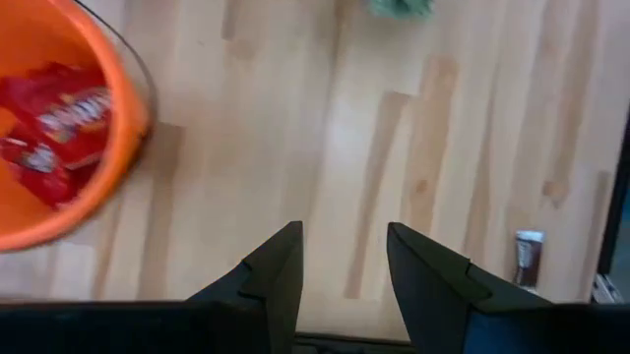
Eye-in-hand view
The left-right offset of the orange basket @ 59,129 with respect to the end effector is 0.211 m left.
